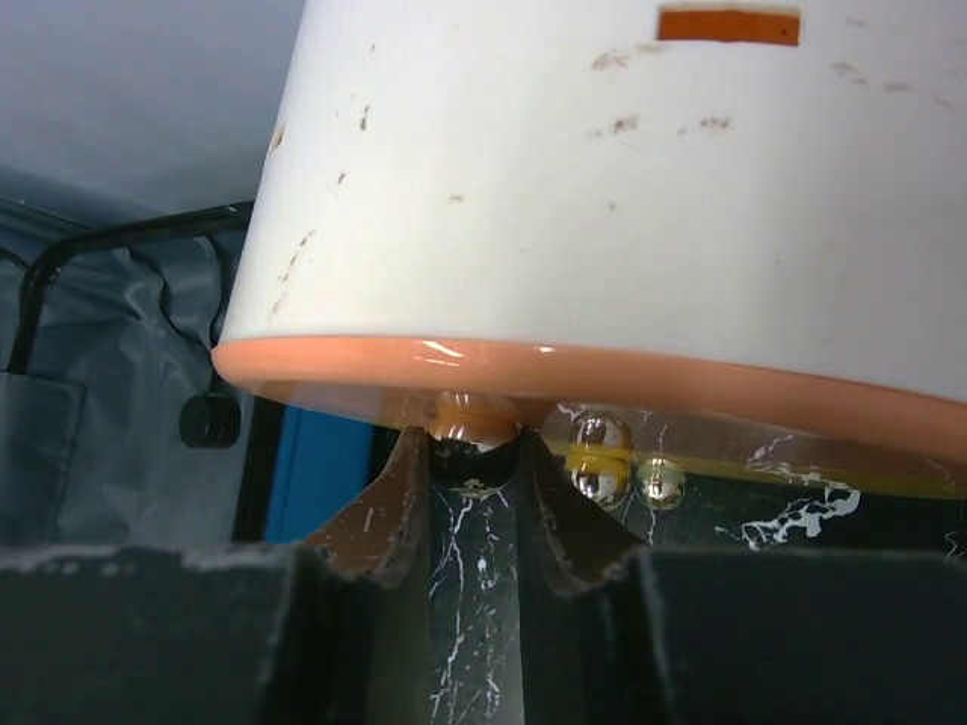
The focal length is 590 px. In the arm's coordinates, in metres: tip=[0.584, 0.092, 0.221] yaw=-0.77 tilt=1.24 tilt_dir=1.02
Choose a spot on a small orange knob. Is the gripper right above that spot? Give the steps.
Small orange knob: at (470, 416)
Spot straight below the gripper: (482, 446)
Offset right in the image ≈ 0.012 m, after correcting for the viewing angle (in raw pixels, the point is left of the landing spot)
Offset up in the image ≈ 0.002 m
Image right, in the arm's axes = (cos(yaw), sin(yaw)) = (cos(-0.77), sin(-0.77)) = (0.718, -0.696)
Image up, in the arm's axes = (-sin(yaw), cos(yaw)) = (0.696, 0.718)
Move = offset right * image right + offset up * image up = 0.012 * (0.718, -0.696) + 0.002 * (0.696, 0.718) = (0.010, -0.007) m
New position = tip + move = (0.584, 0.092) + (0.010, -0.007) = (0.594, 0.085) m
Distance to move = sqrt(0.010^2 + (-0.007)^2) = 0.012 m
Lined up (within 0.02 m)? 0.012 < 0.02, so yes
